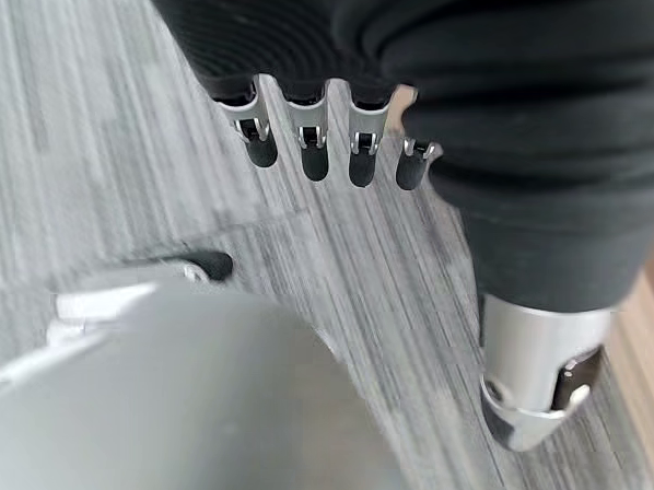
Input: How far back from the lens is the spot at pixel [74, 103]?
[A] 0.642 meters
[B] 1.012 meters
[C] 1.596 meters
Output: A
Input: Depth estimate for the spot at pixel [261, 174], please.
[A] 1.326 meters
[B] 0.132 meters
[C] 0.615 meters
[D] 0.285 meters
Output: C
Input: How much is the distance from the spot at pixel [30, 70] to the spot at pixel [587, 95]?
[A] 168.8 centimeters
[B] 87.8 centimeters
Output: B
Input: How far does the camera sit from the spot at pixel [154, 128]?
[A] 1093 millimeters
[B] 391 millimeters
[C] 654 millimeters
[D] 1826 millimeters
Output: C
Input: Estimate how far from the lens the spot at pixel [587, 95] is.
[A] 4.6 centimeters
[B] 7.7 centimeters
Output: A
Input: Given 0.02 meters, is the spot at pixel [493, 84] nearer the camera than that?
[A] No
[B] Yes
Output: A
